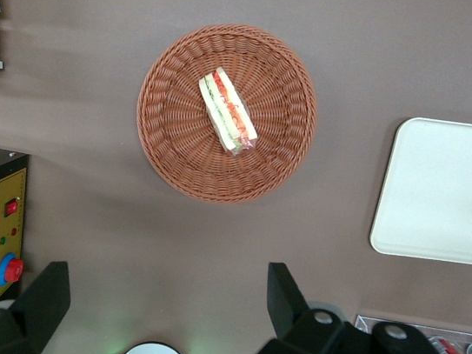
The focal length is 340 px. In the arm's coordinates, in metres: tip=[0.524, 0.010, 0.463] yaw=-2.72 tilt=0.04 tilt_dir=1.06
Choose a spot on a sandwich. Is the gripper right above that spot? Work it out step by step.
Sandwich: at (227, 110)
Where the gripper would land: (195, 140)
Offset right in the picture: about 0.050 m
Offset up in the picture: about 0.057 m
Picture right, in the arm's axes = (cos(yaw), sin(yaw)) = (cos(-2.72), sin(-2.72)) = (-0.912, -0.409)
Picture up, in the arm's axes = (-sin(yaw), cos(yaw)) = (0.409, -0.912)
Move = offset right * picture right + offset up * picture up = 0.050 * (-0.912, -0.409) + 0.057 * (0.409, -0.912) = (-0.022, -0.072) m
New position = tip + move = (0.524, 0.010) + (-0.022, -0.072) = (0.502, -0.062) m
Length of the move = sqrt((-0.022)^2 + (-0.072)^2) = 0.075 m
Lined up (within 0.02 m)? 0.075 >= 0.02, so no
